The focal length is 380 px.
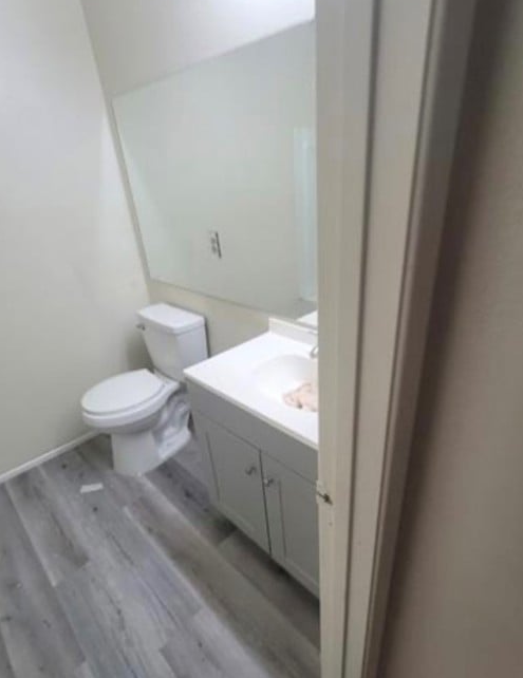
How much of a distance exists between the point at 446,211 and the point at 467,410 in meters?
0.26

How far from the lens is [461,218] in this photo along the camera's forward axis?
428 mm

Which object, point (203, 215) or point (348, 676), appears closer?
point (348, 676)

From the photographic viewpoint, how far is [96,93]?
6.28ft

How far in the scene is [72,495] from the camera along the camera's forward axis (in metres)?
1.88

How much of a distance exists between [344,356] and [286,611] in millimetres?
1193

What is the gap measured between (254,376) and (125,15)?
160 cm

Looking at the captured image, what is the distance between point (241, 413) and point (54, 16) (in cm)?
194

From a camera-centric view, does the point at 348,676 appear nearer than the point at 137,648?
Yes

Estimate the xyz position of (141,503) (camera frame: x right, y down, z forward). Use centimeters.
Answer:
(-56, 77, 178)

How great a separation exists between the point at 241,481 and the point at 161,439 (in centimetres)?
89

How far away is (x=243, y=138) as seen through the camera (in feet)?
4.69

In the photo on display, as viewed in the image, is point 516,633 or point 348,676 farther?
point 348,676

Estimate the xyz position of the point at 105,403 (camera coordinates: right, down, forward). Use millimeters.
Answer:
(-721, 303, 1779)

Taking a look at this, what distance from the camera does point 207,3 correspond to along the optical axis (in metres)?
1.30

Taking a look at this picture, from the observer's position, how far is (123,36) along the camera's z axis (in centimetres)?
168

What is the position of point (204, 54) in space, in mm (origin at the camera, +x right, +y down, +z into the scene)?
(-207, -1049, 1413)

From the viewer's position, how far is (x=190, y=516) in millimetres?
1672

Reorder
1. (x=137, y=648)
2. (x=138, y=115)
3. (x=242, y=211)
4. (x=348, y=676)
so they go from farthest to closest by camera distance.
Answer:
(x=138, y=115) → (x=242, y=211) → (x=137, y=648) → (x=348, y=676)

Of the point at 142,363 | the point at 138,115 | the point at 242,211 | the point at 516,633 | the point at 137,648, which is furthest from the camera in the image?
the point at 142,363

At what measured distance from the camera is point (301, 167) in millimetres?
1273

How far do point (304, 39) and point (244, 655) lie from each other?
1.88 m

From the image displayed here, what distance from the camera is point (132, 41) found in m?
1.65
